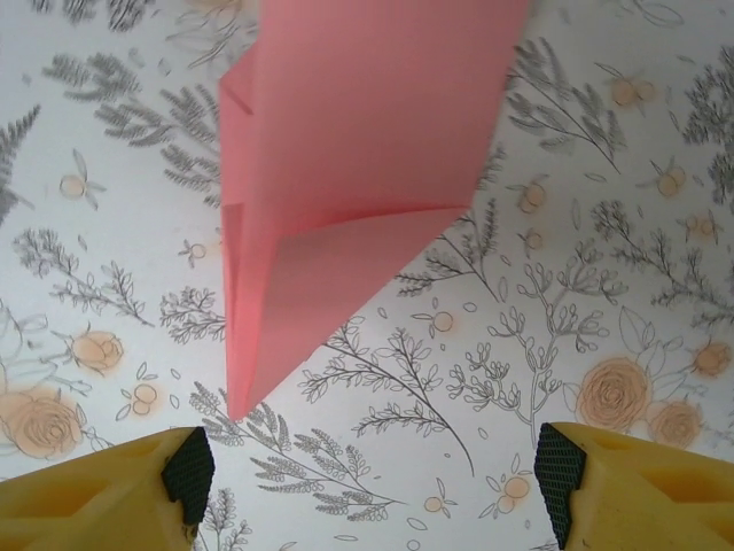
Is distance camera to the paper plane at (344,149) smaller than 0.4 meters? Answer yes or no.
yes
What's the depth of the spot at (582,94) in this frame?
19.5 centimeters
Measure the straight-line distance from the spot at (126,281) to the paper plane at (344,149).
10.2 centimeters
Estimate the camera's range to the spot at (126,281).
17.9 centimeters
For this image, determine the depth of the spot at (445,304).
20.0 centimeters
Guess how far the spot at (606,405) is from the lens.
21.9 centimeters
